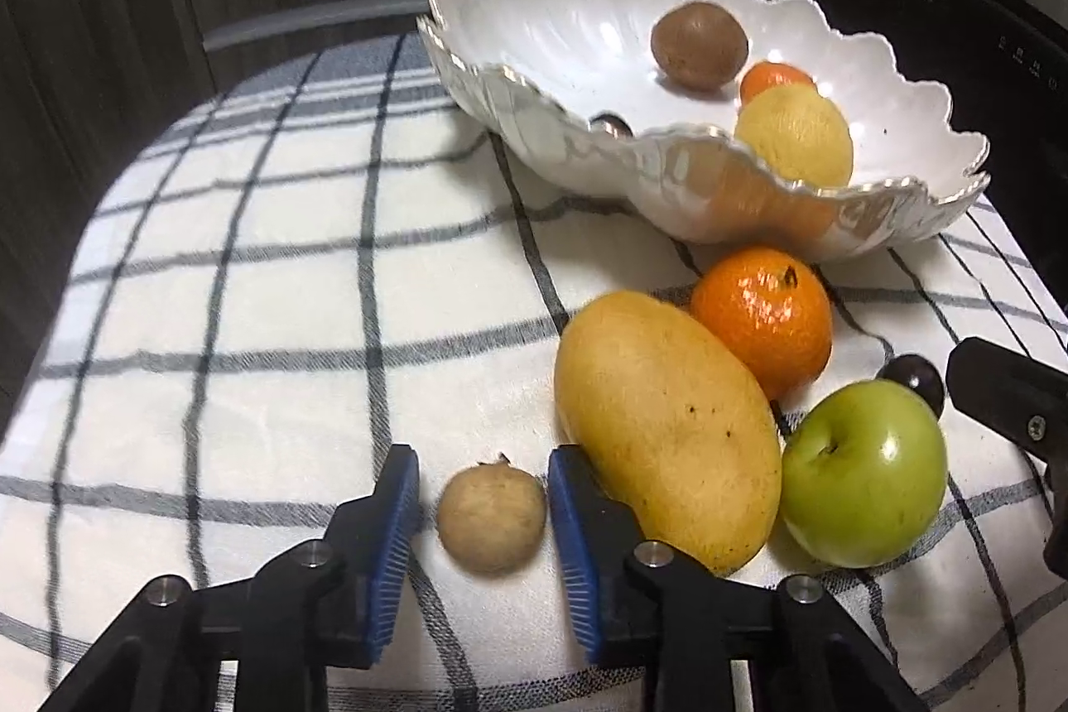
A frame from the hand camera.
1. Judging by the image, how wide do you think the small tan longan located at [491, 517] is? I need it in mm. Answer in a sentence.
The small tan longan located at [491, 517] measures 25 mm across.
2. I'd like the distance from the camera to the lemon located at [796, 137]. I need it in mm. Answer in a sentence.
The lemon located at [796, 137] is at a depth of 155 mm.
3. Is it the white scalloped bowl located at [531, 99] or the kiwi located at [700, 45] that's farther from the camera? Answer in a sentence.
Of the pair the white scalloped bowl located at [531, 99] and the kiwi located at [700, 45], the one farther out is the kiwi.
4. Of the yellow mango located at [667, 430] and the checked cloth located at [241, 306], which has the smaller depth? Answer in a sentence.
Comparing the yellow mango located at [667, 430] with the checked cloth located at [241, 306], the nearer to the camera is the yellow mango.
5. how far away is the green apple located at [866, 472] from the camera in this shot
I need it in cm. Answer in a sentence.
The green apple located at [866, 472] appears at a camera distance of 8.5 cm.
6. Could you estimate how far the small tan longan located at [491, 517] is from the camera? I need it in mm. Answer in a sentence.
The range from the camera to the small tan longan located at [491, 517] is 104 mm.
